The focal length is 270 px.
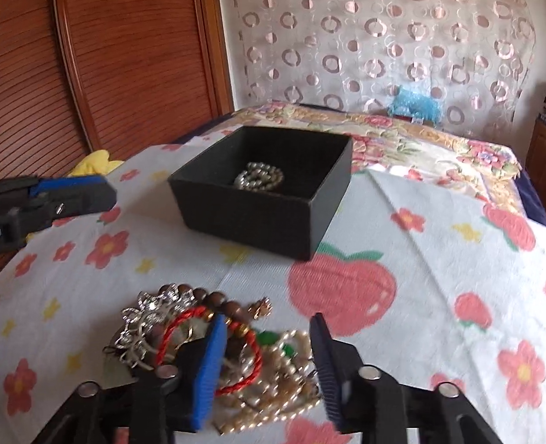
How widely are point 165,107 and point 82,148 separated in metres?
0.414

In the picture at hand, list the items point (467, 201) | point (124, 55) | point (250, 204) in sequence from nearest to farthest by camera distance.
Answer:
1. point (250, 204)
2. point (467, 201)
3. point (124, 55)

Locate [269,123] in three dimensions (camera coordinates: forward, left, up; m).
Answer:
(1.220, 0.015, 0.464)

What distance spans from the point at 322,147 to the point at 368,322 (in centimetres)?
17.9

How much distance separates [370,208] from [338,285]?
0.332 feet

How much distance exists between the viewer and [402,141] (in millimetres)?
1056

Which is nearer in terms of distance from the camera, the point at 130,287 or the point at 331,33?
the point at 130,287

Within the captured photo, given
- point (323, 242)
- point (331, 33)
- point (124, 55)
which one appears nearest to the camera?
point (323, 242)

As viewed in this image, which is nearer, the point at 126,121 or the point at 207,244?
the point at 207,244

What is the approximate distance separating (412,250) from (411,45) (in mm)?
1959

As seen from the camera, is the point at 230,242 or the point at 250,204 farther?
the point at 230,242

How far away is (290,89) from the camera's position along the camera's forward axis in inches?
79.74

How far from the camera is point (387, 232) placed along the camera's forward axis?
224 mm

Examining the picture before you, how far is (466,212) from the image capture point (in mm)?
238

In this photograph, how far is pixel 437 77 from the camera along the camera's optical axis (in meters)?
1.463

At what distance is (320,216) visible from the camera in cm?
19.8

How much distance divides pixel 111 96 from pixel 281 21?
5.075ft

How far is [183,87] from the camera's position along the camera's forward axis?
1.096 m

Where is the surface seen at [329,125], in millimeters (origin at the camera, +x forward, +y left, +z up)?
(1228, -270, 468)

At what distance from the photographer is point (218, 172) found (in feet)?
0.918

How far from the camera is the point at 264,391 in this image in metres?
0.125

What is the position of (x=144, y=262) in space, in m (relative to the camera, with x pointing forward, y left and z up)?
(0.223, 0.116, -0.034)

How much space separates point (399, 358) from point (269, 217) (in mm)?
129
